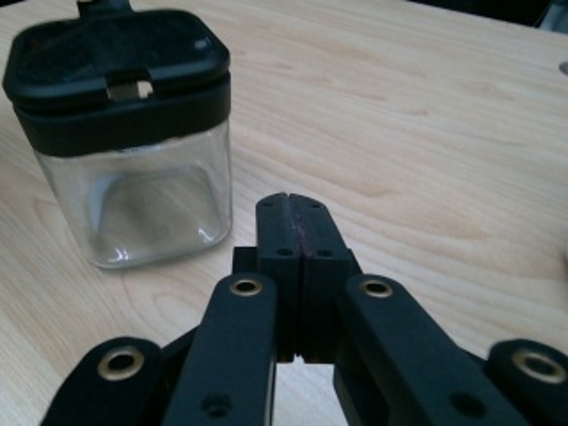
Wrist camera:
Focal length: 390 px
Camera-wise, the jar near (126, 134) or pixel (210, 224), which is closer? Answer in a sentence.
The jar near (126, 134) is nearer the lens.
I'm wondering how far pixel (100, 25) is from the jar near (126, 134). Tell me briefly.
Best guess: 0.049 m.
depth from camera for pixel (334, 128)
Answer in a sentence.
The depth is 0.265 m.
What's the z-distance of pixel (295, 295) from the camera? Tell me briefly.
Approximately 0.079 m.
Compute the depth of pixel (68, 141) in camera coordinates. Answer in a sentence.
I'd estimate 0.115 m.
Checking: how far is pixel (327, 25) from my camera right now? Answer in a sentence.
It's about 0.401 m away.
